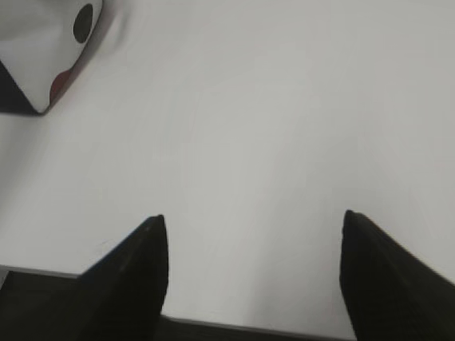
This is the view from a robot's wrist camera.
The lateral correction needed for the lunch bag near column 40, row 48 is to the left.
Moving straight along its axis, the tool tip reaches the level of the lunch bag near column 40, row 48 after 33.8 cm.
